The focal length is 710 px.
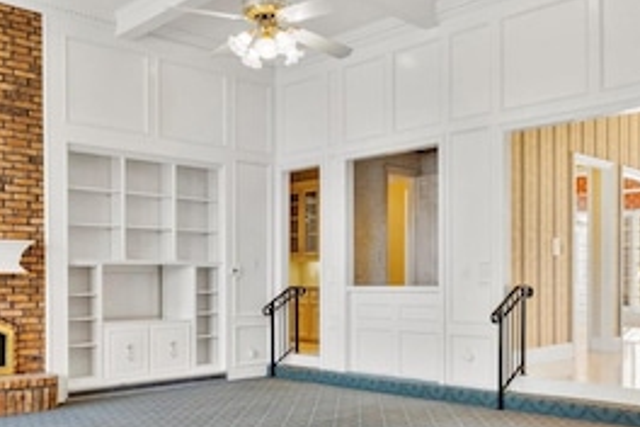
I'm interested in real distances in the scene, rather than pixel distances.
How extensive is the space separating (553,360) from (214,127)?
189 inches

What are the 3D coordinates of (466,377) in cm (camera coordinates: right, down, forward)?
(147, 163, 687)

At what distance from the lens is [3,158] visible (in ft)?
23.4

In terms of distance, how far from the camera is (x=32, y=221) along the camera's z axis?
7271 mm

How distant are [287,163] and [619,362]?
4627 mm

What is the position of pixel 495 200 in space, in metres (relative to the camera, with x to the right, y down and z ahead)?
(1.71, -0.11, 6.76)

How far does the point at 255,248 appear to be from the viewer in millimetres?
8943

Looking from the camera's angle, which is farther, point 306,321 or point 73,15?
point 306,321

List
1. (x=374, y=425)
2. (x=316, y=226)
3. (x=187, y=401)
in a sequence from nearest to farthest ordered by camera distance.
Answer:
(x=374, y=425) < (x=187, y=401) < (x=316, y=226)

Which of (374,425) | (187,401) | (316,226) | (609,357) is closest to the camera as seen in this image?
(374,425)

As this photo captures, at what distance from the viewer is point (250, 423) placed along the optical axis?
19.1ft

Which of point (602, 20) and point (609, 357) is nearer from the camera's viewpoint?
point (602, 20)

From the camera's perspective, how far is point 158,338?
319 inches

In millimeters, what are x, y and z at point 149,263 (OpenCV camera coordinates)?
(-1904, 595, 8324)

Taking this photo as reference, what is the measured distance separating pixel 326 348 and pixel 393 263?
4.63 feet

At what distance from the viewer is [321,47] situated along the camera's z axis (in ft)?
14.9

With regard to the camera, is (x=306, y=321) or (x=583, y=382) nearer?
(x=583, y=382)

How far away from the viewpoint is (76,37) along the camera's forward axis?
768cm

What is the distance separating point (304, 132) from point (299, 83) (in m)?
0.60

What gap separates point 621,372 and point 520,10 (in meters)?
3.73

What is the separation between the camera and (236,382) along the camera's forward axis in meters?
8.26

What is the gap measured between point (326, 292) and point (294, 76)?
105 inches

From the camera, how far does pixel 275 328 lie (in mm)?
8949
